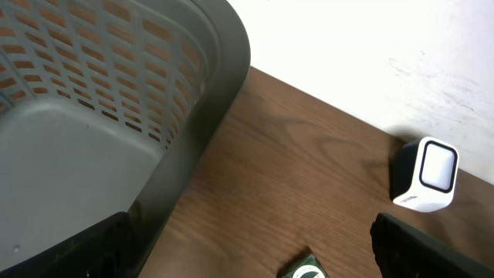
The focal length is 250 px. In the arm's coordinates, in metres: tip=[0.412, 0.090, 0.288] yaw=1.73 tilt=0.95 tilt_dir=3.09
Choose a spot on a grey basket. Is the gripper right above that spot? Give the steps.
Grey basket: pixel (116, 66)
Going straight down, the gripper lands at: (186, 253)
Gap right in the image: about -0.102 m
Gap up in the image: about 0.162 m
Image right, in the arm's axes = (cos(yaw), sin(yaw)) = (cos(1.73), sin(1.73)) = (-0.159, 0.987)
Image up, in the arm's axes = (-sin(yaw), cos(yaw)) = (-0.987, -0.159)
Move = gap right * image right + gap up * image up = -0.102 * (-0.159, 0.987) + 0.162 * (-0.987, -0.159) = (-0.144, -0.126) m
Goal = tip + move = (0.412, 0.090) + (-0.144, -0.126) = (0.268, -0.036) m
Length of the move = sqrt((-0.144)^2 + (-0.126)^2) = 0.191 m
Lined up (within 0.02 m)? 0.191 >= 0.02, so no
